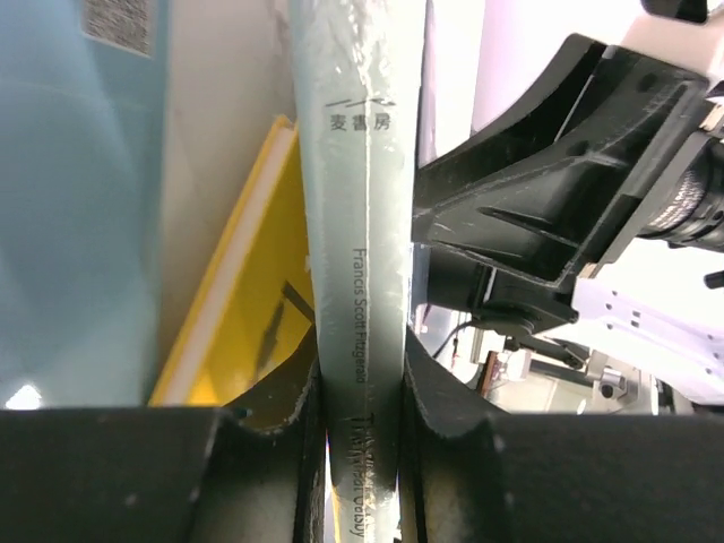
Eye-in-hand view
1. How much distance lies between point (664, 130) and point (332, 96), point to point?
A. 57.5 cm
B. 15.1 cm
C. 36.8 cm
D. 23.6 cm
B. 15.1 cm
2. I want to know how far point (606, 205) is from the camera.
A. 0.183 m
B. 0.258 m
A. 0.183 m
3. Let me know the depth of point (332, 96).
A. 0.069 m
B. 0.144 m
A. 0.069 m
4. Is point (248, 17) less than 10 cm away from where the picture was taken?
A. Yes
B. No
B. No
